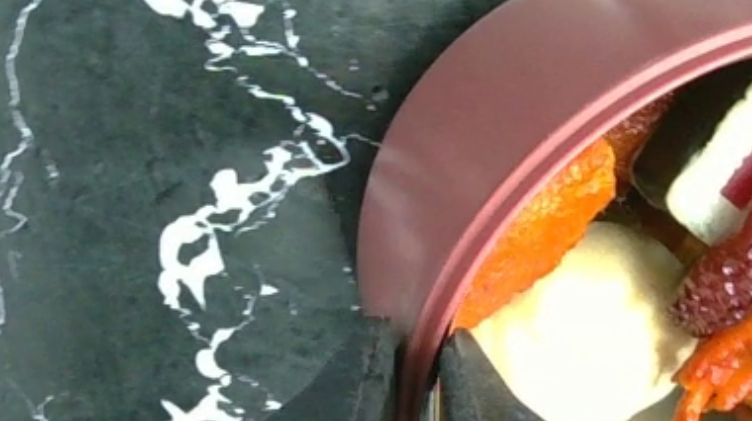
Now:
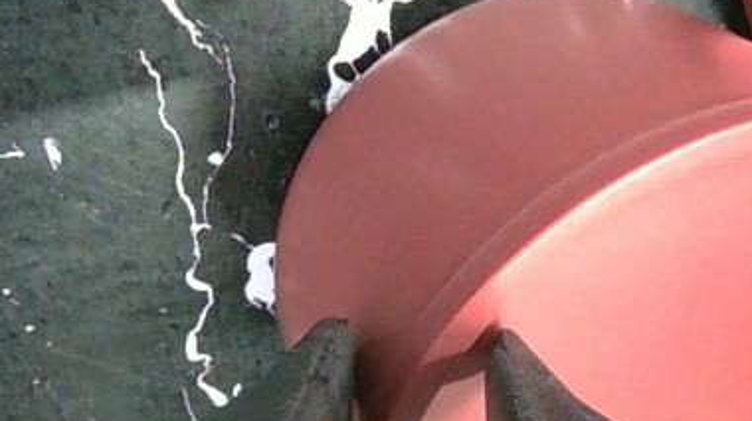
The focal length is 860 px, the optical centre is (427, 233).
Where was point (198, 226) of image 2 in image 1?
hidden
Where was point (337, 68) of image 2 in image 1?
hidden
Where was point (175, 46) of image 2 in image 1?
hidden
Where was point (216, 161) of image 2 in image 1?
hidden
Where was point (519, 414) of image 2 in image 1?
on the gripper
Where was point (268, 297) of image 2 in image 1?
hidden
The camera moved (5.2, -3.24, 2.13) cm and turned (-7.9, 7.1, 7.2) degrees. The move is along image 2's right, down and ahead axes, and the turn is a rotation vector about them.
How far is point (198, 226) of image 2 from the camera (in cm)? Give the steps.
In image 1: hidden, so can't triangulate
Estimated depth ≈ 21.9 cm
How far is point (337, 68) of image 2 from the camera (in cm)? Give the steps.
In image 1: hidden, so can't triangulate
Estimated depth ≈ 21.1 cm
